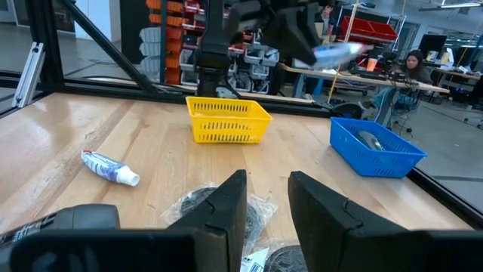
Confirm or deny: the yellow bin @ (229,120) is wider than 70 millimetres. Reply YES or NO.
YES

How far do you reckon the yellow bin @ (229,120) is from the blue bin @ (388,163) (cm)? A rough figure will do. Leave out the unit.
28

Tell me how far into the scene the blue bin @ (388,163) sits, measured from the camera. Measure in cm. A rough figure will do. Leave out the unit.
41

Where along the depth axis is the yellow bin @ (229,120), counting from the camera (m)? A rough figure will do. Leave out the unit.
0.43

